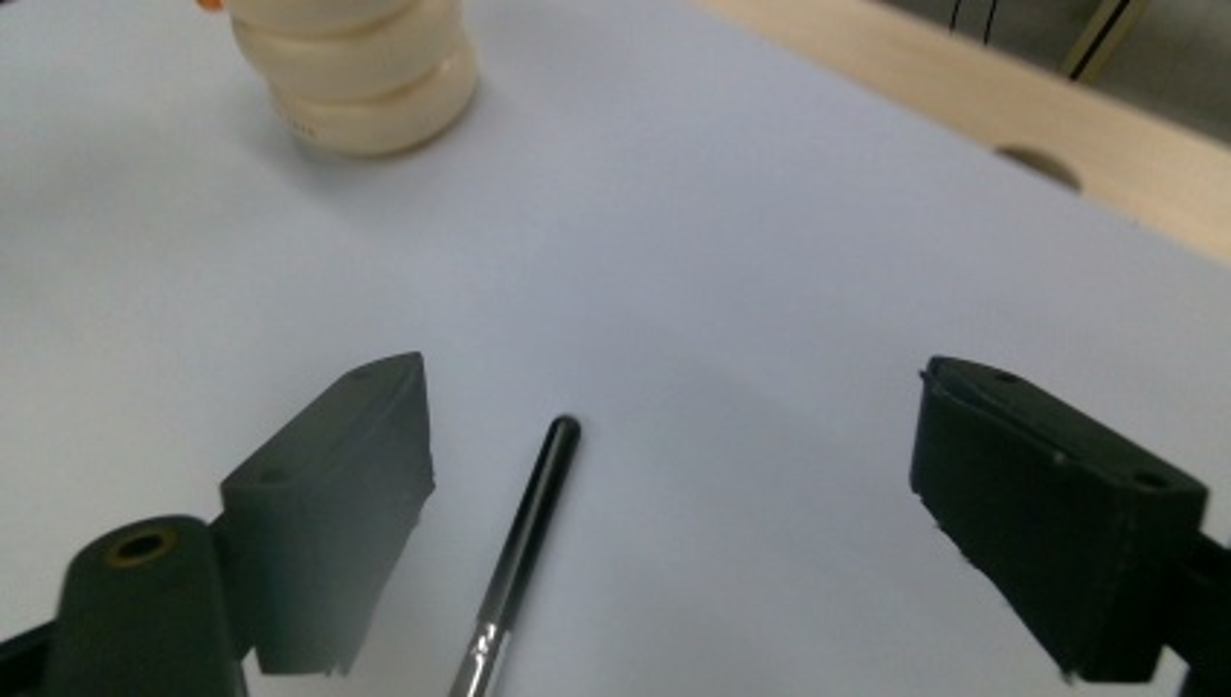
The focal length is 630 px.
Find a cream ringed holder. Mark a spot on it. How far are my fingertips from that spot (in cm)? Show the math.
Where the fingertips would meet: at (664, 383), depth ≈ 11.2 cm
Cream ringed holder: at (355, 74), depth ≈ 26.7 cm
Forward = object depth − fingertip depth = 26.7 − 11.2 = 15.5 cm
Right of the fingertips ≈ -11.9 cm
Down from the fingertips ≈ -12.3 cm
Straight-line distance = √(forward² + right² + down²) = √(15.5² + (-11.9)² + (-12.3)²) = 23.1 cm
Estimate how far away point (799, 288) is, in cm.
26.0
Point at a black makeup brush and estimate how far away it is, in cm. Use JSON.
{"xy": [524, 553], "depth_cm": 20.2}
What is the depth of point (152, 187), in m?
0.308
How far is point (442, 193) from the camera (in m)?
0.297
